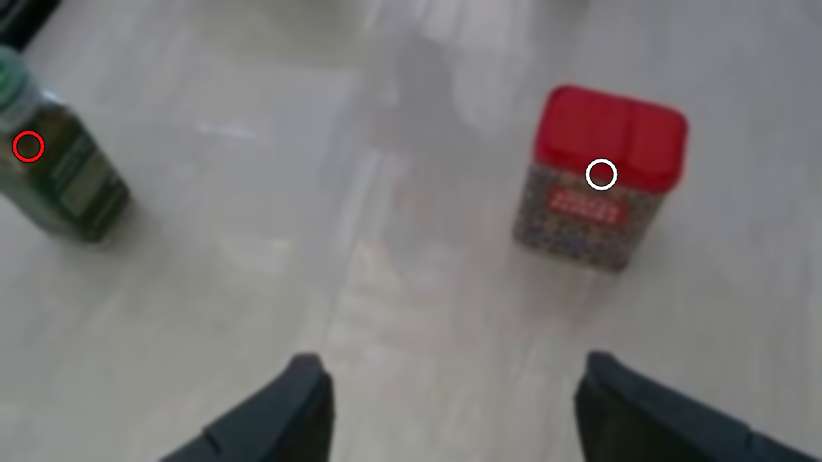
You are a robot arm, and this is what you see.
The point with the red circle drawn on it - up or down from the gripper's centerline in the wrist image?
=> up
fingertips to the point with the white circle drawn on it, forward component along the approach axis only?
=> about 174 millimetres
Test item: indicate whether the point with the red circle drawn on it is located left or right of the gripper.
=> left
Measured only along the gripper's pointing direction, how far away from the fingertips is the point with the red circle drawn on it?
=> about 197 millimetres
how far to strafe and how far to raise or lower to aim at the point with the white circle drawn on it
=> right: 81 millimetres, then up: 9 millimetres
